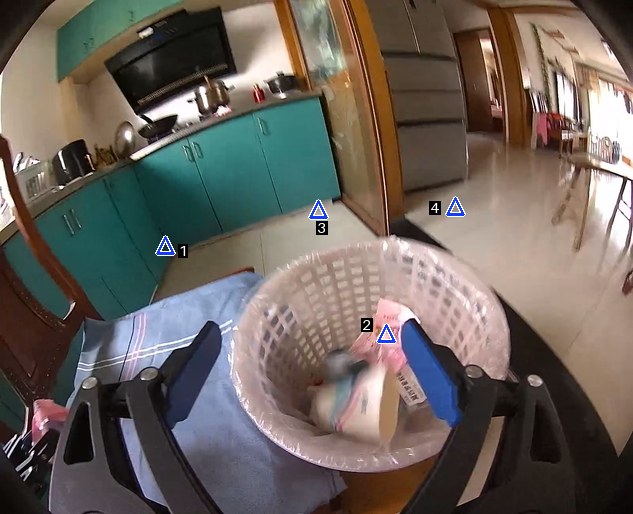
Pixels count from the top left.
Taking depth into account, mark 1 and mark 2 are 1.61 metres apart.
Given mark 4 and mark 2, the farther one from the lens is mark 4.
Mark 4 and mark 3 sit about 0.92 metres from each other.
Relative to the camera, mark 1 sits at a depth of 1.47 metres.
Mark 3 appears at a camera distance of 1.65 metres.
